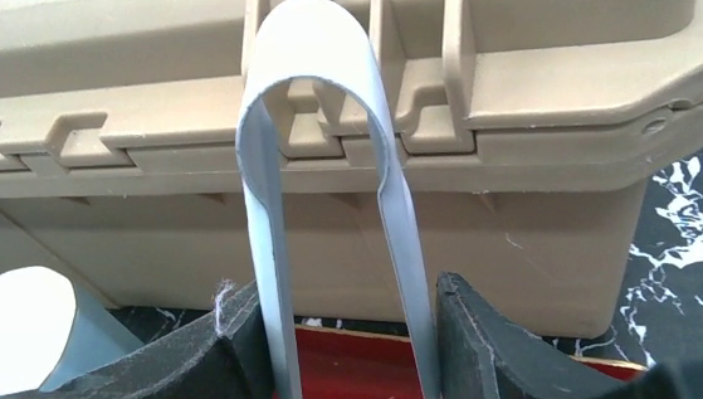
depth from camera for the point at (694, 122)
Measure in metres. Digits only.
0.14
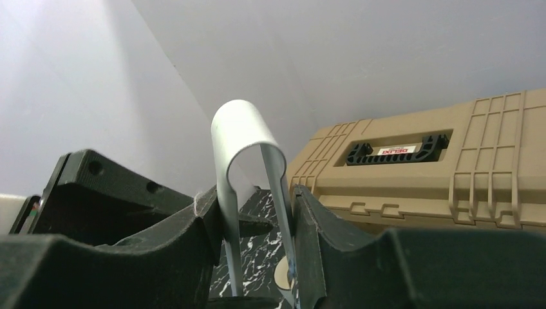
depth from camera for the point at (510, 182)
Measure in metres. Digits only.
0.28
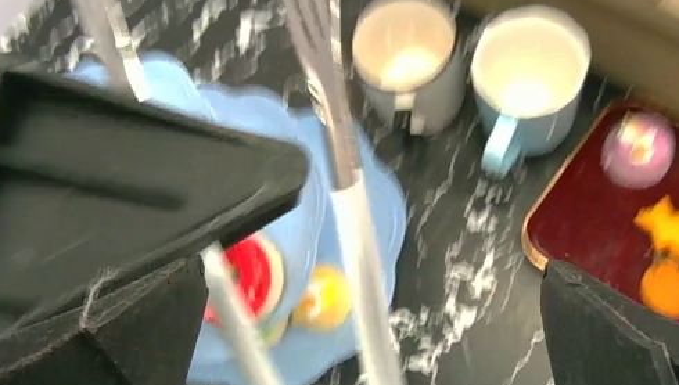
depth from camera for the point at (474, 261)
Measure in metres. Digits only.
0.50
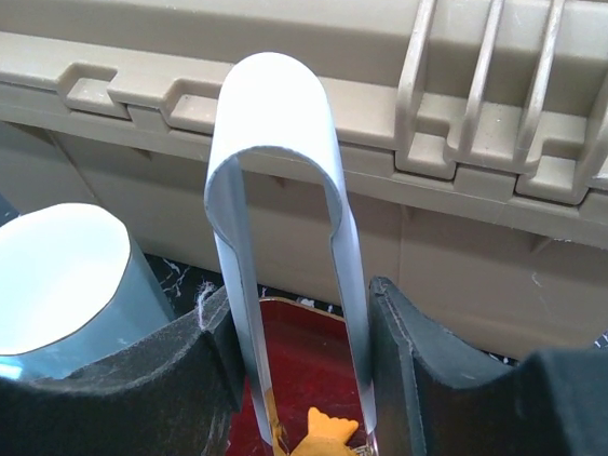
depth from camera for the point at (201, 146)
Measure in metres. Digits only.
0.18
